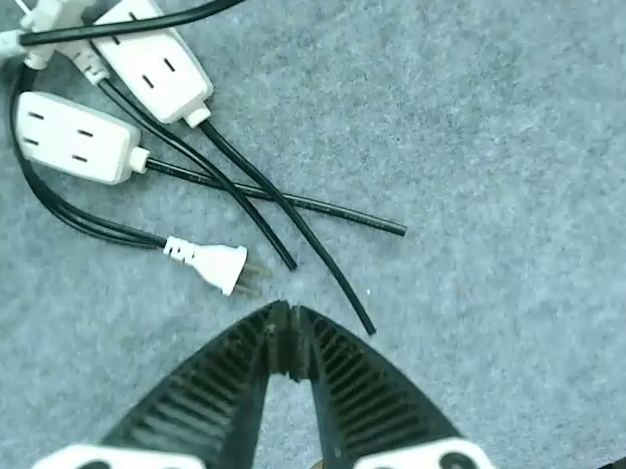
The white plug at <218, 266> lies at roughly 22.7 cm from the camera.
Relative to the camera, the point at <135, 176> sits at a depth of 22.8 cm.
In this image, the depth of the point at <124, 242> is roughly 23.3 cm.
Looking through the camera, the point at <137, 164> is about 21.3 cm away.
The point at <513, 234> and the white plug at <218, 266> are 15.0 cm apart.
